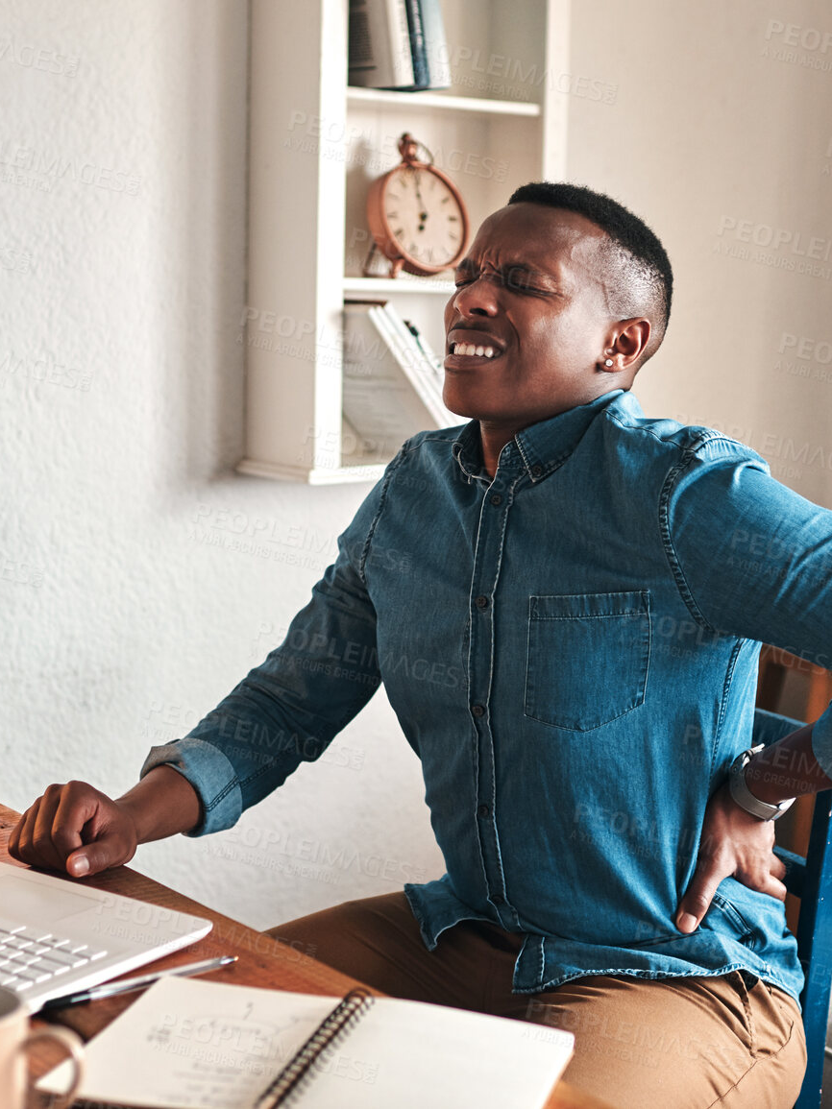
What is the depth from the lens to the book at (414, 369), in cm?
210.4
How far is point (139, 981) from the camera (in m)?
0.950
